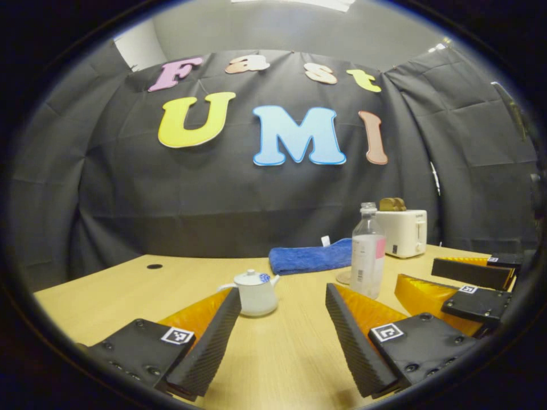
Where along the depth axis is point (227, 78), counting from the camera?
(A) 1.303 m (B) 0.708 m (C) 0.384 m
B

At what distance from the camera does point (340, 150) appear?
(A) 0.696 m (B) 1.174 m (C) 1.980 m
A

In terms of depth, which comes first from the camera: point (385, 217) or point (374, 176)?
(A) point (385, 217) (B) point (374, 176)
A

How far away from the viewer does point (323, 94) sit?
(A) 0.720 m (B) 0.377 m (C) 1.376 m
A

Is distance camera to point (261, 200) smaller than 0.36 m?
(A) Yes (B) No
B

